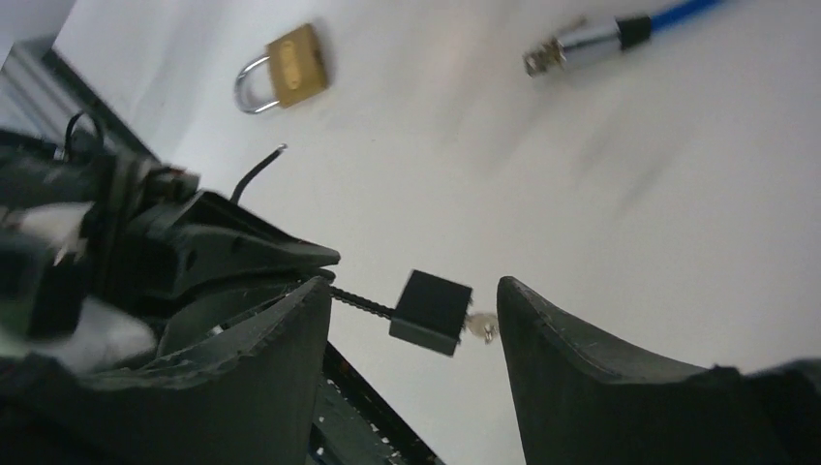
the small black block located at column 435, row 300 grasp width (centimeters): 2.9
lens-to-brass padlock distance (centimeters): 38.4
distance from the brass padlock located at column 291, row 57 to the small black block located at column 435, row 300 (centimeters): 30.1
